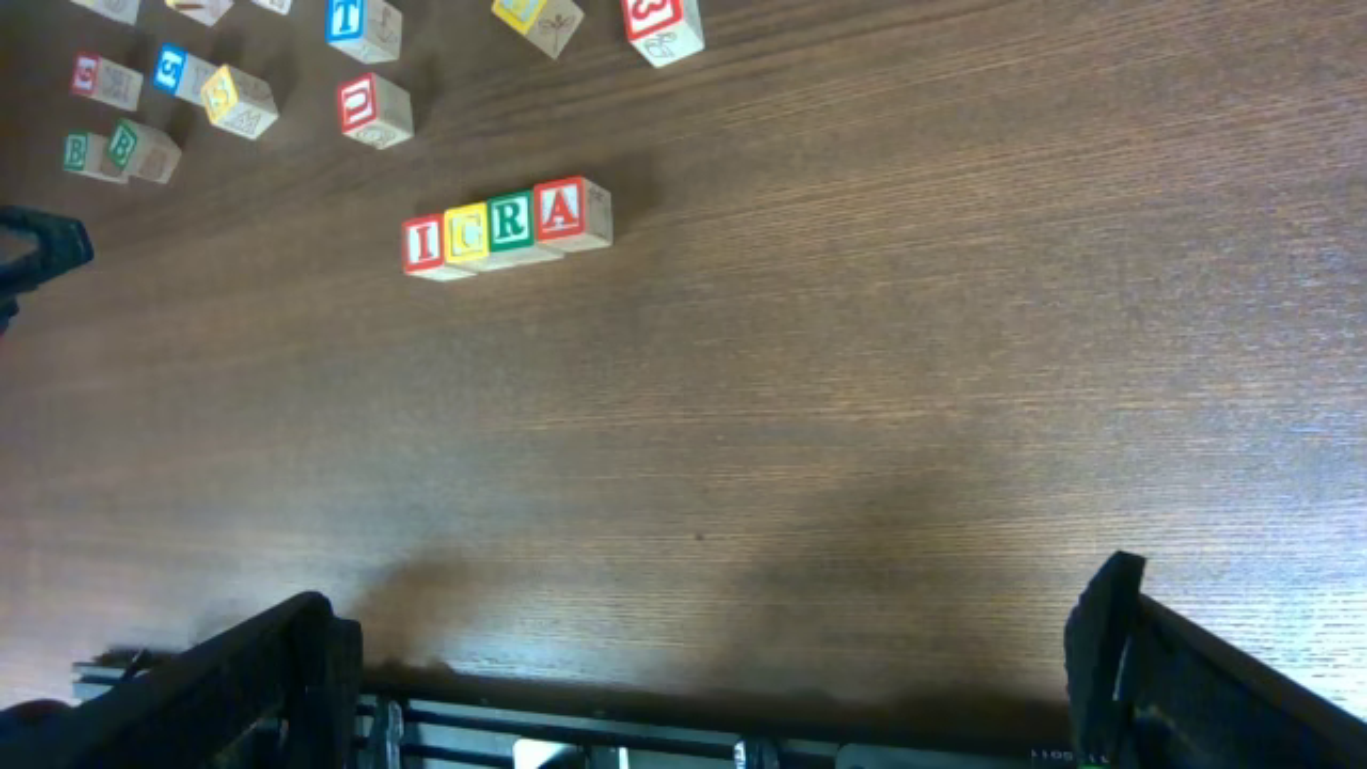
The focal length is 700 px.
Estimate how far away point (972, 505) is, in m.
0.307
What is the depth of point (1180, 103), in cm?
27.8
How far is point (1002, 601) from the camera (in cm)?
30.1
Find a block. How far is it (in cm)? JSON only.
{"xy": [372, 99], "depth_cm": 40.9}
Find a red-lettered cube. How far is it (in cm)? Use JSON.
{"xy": [423, 233], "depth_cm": 39.3}
